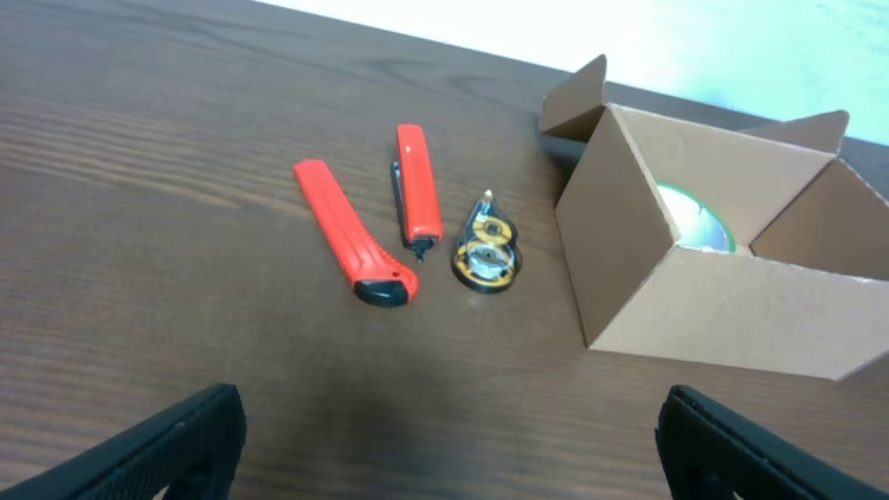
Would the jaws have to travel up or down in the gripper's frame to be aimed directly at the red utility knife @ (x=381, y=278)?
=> Down
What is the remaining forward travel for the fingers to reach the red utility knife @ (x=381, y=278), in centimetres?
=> About 16.2cm
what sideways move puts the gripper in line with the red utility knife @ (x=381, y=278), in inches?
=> Left 1.5in
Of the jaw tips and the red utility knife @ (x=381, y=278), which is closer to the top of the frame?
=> The red utility knife @ (x=381, y=278)
